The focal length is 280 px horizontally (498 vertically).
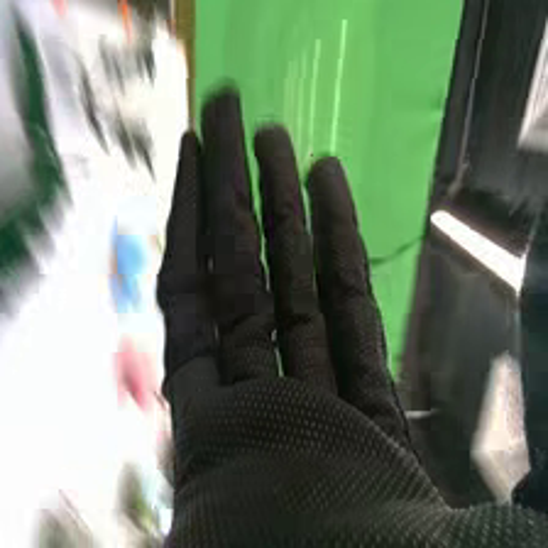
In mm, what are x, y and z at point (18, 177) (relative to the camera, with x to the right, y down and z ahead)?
(-126, -26, 133)

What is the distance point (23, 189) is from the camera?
0.136 meters

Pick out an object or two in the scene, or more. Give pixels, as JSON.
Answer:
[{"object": "white light strip", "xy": [478, 250]}]

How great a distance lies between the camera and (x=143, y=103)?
0.266 m

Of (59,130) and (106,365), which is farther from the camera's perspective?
(106,365)

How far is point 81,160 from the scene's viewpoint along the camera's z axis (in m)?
0.180

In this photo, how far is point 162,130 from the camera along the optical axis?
12.70 inches

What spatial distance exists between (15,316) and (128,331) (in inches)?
5.02

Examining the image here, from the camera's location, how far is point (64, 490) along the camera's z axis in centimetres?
18.7

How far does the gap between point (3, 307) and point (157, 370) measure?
0.766 ft

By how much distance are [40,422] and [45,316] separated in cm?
3.6

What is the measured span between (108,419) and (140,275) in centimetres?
8.5

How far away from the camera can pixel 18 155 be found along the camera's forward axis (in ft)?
0.436

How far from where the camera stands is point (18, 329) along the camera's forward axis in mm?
142

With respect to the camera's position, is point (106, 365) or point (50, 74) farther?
point (106, 365)

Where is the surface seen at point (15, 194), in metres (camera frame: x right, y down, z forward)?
(-0.126, -0.021, 0.133)

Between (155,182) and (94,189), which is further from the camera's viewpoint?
(155,182)

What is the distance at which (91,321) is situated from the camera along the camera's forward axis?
205mm
